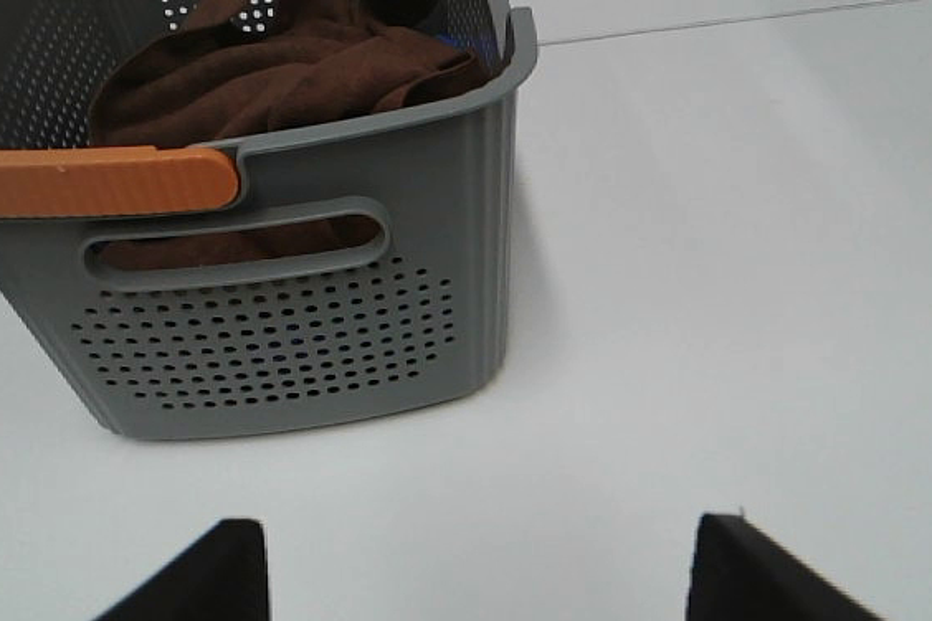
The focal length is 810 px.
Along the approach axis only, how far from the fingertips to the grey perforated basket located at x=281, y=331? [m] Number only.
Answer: 0.255
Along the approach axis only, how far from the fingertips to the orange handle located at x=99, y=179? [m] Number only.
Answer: 0.195
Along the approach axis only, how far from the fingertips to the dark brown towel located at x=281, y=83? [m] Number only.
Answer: 0.340
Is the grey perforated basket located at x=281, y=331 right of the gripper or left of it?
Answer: left
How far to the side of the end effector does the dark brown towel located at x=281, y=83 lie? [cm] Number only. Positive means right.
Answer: -9.4
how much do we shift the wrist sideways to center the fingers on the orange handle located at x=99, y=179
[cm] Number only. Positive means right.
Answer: -13.0
